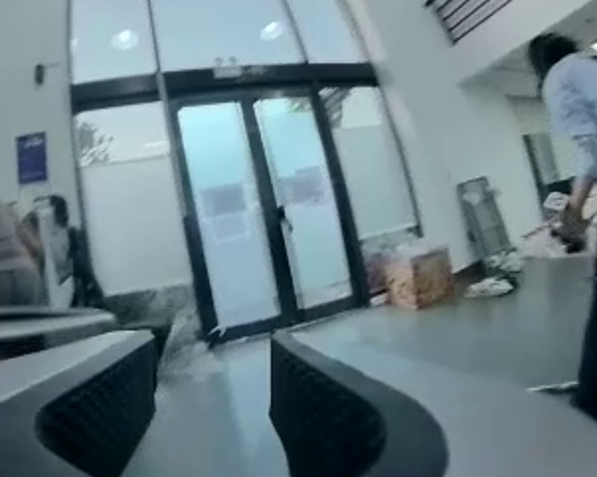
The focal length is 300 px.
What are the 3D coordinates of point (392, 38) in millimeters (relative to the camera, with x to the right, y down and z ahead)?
(1364, -2492, 3475)

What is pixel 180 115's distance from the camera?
8.683 ft

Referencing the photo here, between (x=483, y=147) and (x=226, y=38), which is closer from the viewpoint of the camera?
(x=226, y=38)

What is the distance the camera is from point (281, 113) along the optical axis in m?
3.10

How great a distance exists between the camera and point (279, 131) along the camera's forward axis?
3.08 meters

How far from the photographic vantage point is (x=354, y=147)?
3.48m

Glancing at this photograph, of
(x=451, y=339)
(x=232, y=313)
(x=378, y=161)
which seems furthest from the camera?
(x=378, y=161)

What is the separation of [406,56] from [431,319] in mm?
3098

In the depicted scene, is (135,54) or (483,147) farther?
(483,147)

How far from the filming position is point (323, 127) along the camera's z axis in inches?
128.61

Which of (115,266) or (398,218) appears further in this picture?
(398,218)

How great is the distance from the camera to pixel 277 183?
3065mm

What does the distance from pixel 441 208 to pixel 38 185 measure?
4.20 meters

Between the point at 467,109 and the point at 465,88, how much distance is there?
1.174 ft

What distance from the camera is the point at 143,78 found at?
2438 millimetres

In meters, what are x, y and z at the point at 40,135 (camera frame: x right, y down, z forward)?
(-2.185, -0.845, 1.838)

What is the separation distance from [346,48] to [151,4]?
258.2 cm

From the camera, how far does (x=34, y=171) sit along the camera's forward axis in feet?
6.00

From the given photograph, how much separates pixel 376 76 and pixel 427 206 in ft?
5.70

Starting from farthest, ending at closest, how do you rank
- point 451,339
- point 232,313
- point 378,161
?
1. point 378,161
2. point 232,313
3. point 451,339

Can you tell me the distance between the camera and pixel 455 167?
146.34 inches

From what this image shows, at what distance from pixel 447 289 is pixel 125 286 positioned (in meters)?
3.28

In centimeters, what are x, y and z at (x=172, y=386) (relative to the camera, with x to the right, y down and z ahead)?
(-82.9, 109.5, 195.5)
